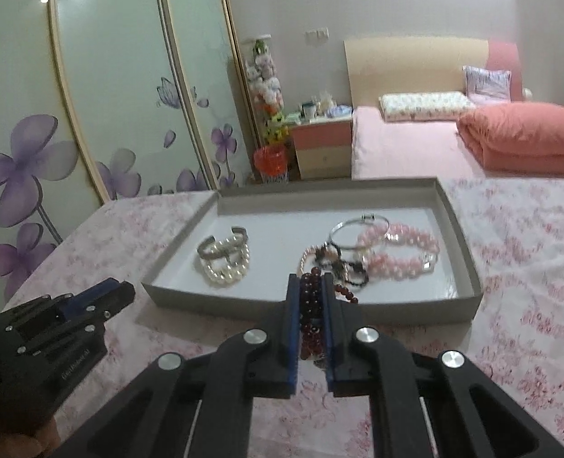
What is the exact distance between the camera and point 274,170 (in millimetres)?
2076

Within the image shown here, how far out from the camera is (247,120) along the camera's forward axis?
2263mm

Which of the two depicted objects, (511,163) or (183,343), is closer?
(183,343)

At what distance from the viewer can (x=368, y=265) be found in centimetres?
26.6

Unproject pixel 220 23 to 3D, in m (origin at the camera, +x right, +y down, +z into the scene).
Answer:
(-0.531, -1.584, 1.712)

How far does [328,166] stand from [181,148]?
42.92 inches

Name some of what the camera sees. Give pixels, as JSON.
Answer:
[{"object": "dark red bead bracelet", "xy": [311, 317]}]

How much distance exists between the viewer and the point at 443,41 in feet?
4.86

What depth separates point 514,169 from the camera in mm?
848

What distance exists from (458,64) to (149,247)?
2285mm

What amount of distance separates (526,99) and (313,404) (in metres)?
2.57

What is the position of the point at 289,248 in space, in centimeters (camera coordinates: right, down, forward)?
(0.8, 2.3, 32.6)

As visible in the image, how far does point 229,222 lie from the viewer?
405mm

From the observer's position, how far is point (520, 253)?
219 millimetres

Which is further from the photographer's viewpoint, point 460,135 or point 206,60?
point 206,60

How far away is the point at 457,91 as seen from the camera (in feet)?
5.40

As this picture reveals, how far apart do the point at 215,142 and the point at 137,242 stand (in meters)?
1.51
